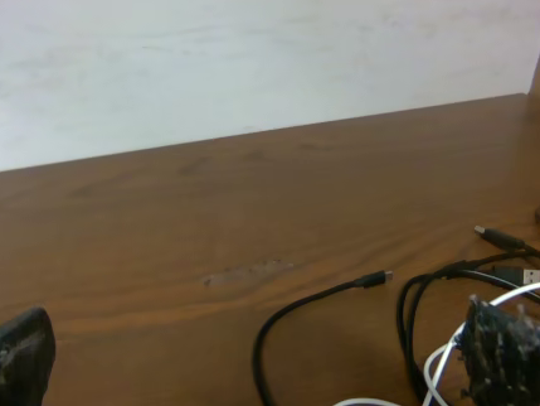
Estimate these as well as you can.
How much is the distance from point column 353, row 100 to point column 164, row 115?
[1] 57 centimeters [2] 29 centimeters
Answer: [2]
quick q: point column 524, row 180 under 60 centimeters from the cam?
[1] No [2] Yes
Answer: [2]
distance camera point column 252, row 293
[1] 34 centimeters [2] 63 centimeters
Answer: [1]
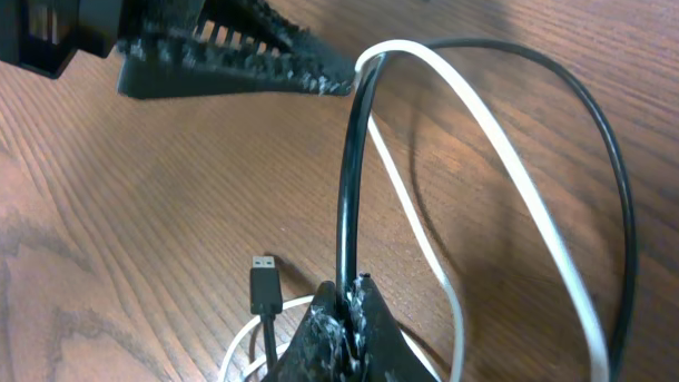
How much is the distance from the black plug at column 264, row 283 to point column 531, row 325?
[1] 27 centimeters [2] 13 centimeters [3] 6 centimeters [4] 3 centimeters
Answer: [2]
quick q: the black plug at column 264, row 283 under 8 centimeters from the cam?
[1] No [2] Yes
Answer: [1]
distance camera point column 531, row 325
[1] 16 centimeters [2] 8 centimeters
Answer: [1]
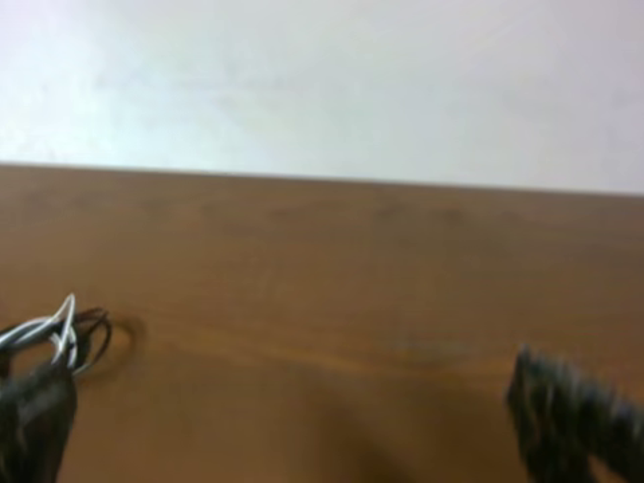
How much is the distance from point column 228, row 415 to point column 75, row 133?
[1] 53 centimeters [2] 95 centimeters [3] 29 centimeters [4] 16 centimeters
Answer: [1]
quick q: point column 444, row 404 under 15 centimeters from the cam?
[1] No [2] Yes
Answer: [1]
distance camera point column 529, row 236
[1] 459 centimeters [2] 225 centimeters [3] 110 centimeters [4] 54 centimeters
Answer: [4]
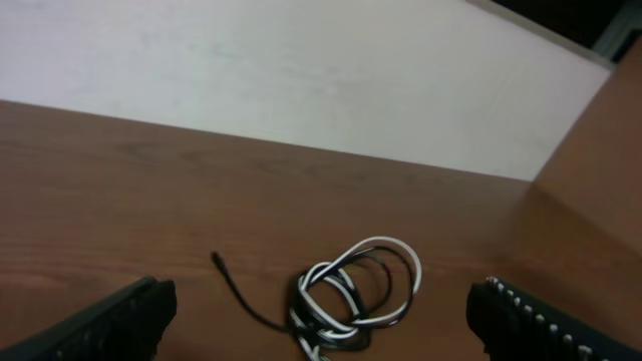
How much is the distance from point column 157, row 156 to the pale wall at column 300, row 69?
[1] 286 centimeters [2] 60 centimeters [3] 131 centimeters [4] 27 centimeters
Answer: [4]
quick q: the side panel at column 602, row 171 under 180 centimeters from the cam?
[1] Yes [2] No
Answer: [1]
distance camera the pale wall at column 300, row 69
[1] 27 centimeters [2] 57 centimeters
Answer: [2]
